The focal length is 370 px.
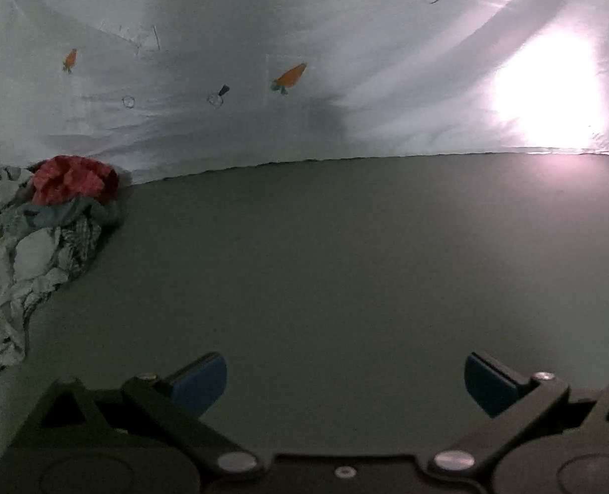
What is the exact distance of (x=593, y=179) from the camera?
468mm

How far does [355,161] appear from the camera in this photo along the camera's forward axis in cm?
63.1

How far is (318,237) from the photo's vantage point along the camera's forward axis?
1.590ft

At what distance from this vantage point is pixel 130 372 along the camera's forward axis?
14.59 inches

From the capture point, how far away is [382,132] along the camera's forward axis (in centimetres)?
62.1

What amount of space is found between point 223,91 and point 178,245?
0.28 meters

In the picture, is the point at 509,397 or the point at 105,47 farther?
the point at 105,47

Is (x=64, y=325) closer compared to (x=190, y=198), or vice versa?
(x=64, y=325)

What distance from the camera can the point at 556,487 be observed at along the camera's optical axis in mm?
39

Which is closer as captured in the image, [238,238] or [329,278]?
[329,278]

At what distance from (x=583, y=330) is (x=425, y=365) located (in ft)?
0.55

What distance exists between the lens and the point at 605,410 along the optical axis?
5.7cm

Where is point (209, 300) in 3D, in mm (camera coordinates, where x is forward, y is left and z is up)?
(434, 114, -63)

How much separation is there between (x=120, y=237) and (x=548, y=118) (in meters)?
0.79

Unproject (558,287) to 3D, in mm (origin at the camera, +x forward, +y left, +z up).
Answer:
(334, -271, -41)

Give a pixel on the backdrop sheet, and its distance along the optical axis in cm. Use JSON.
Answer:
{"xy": [341, 18], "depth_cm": 50.0}

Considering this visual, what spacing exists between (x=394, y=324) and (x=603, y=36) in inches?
24.01

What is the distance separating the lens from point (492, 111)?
55.5cm
